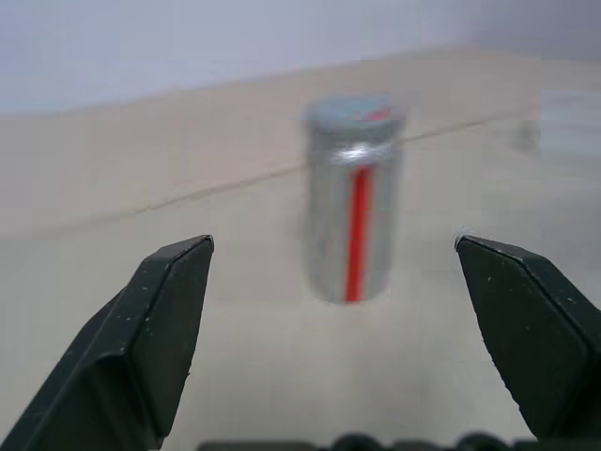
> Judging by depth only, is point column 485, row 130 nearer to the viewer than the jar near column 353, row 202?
No.
